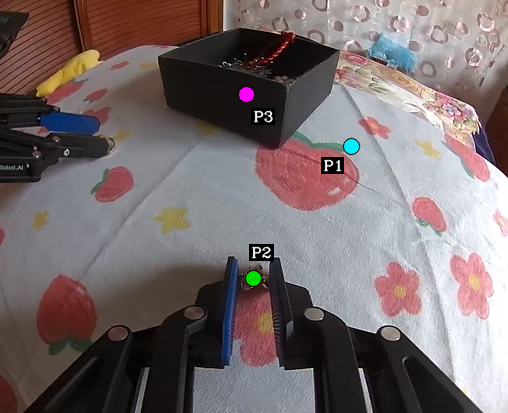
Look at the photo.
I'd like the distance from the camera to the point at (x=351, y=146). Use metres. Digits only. 0.198
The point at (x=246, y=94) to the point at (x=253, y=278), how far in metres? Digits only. 0.123
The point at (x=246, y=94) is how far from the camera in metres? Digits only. 0.164
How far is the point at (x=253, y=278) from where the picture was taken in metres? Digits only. 0.122
